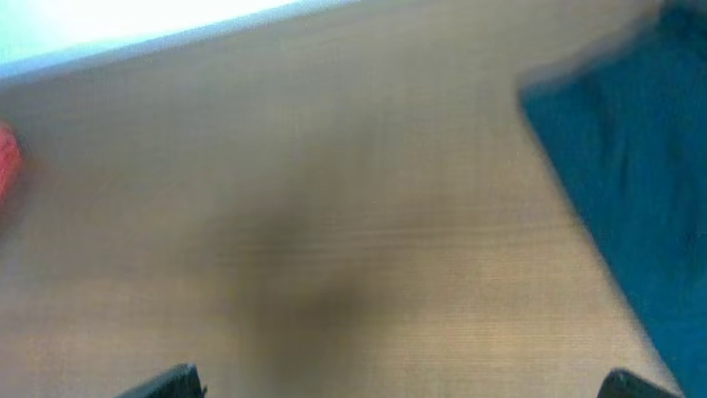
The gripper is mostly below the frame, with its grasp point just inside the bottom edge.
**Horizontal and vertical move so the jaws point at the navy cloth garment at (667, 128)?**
right by 8.7in, up by 0.2in

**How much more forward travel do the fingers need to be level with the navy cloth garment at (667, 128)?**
11.2in

